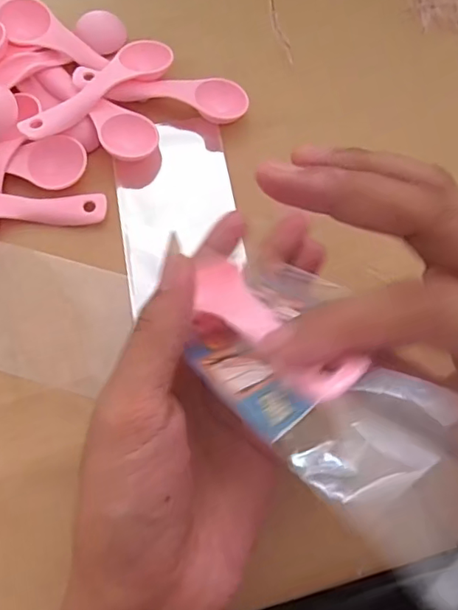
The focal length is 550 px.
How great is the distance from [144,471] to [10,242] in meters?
0.18

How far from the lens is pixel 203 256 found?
0.27 meters

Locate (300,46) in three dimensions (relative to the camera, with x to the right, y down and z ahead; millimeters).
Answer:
(51, -184, 368)

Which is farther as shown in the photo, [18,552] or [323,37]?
[323,37]

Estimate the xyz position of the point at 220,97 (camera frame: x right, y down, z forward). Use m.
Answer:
(-0.006, -0.136, 0.342)

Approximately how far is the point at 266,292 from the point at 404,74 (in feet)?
0.72

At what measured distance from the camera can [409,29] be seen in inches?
14.92

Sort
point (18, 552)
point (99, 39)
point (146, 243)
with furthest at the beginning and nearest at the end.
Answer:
point (99, 39)
point (146, 243)
point (18, 552)

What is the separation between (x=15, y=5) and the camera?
0.34m

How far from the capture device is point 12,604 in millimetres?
274

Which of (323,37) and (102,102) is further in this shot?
(323,37)

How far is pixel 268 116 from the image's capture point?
1.146 ft

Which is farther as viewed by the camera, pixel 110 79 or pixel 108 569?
pixel 110 79

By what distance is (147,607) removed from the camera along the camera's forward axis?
204 millimetres

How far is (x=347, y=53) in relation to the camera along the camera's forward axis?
0.37 m

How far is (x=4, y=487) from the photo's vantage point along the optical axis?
288 millimetres

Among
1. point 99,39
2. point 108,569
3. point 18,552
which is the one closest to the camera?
point 108,569

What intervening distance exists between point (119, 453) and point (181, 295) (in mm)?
61

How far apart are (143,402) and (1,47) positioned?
10.29 inches

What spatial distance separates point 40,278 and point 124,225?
0.06 meters

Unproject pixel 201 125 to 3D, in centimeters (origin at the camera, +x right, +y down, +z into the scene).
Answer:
(-1.8, -12.2, 35.6)

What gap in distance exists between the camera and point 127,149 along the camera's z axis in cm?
32.7

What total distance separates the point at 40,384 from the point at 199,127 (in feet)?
0.62
